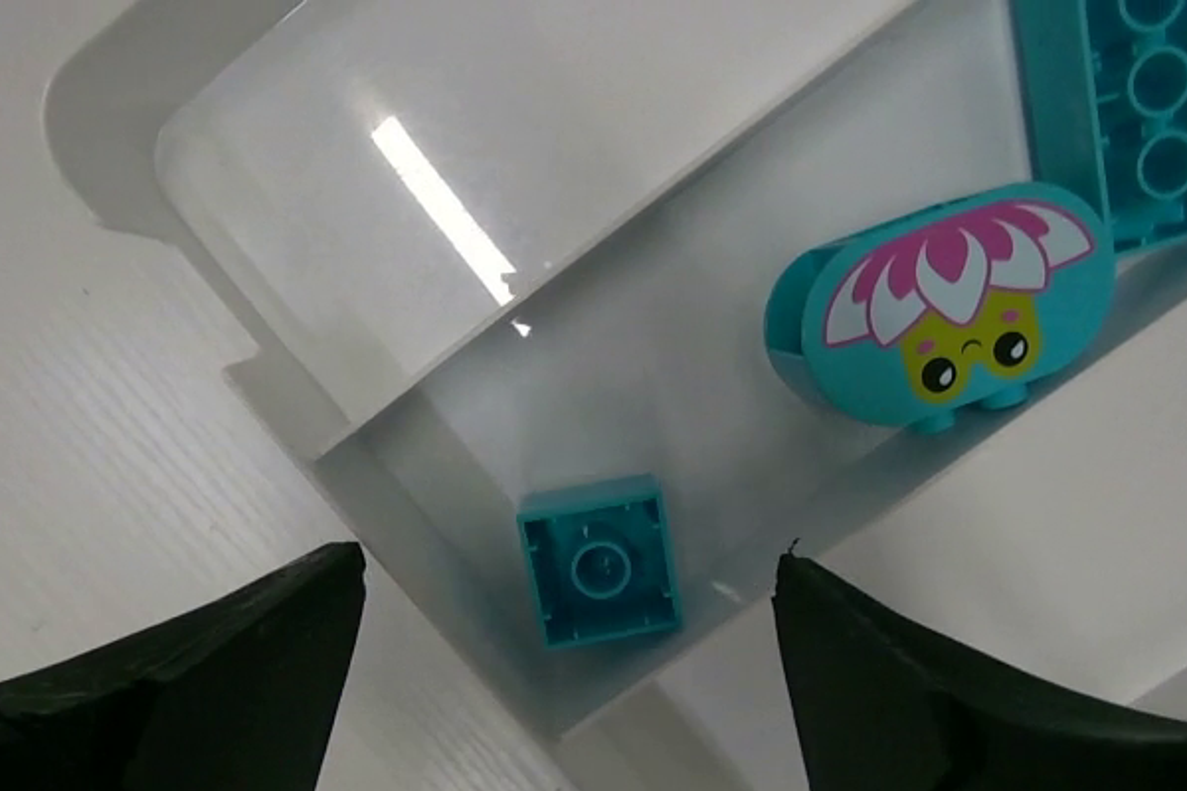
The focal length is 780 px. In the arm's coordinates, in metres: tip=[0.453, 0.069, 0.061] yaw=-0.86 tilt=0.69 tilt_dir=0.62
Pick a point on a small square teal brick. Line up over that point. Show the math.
Small square teal brick: pixel (592, 538)
Where the gripper would land: (560, 535)
Error right in the picture ~ 0.007 m
Error up in the picture ~ 0.001 m
Picture right, in the arm's axes = (cos(yaw), sin(yaw)) = (cos(-0.86), sin(-0.86)) = (0.652, -0.758)
Picture up, in the arm's axes = (-sin(yaw), cos(yaw)) = (0.758, 0.652)
Move = error right * picture right + error up * picture up = 0.007 * (0.652, -0.758) + 0.001 * (0.758, 0.652) = (0.005, -0.005) m
New position = tip + move = (0.453, 0.069) + (0.005, -0.005) = (0.458, 0.064) m
Distance to move = sqrt(0.005**2 + (-0.005)**2) = 0.007 m
Lined up to begin with (within 0.02 m)? 0.007 < 0.02, so yes
